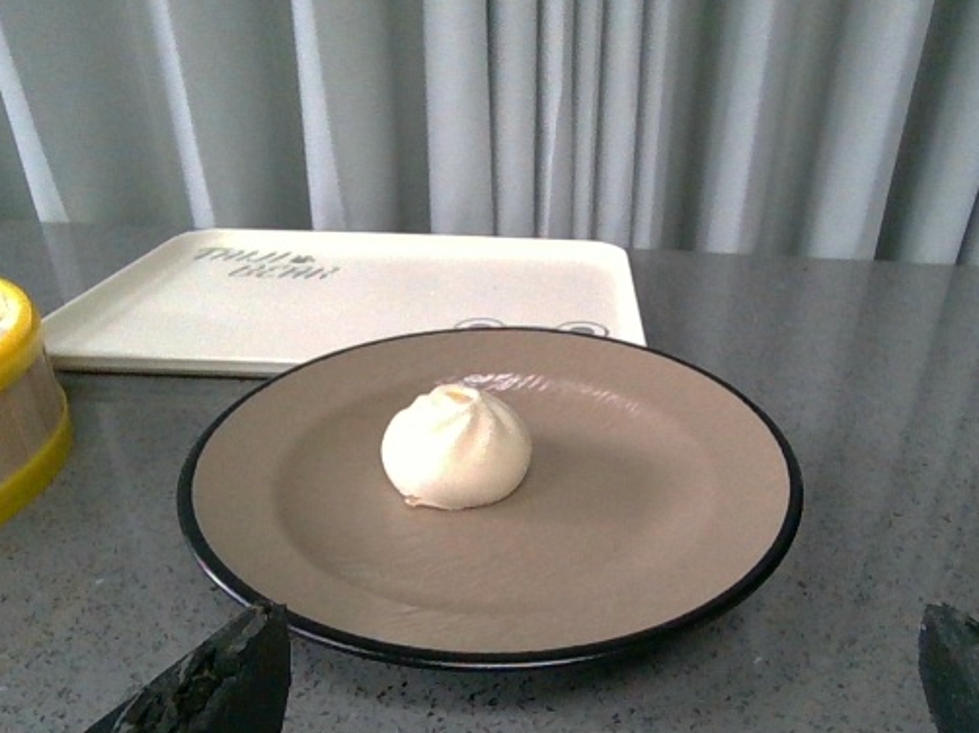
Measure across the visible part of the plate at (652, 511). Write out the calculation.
True span ~ 21.3 cm
Opposite edges: (178, 499), (800, 499)
Apparent span = 800 - 178 = 622 px
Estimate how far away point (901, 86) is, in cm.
61.5
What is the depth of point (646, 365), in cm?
36.2
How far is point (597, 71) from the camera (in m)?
0.63
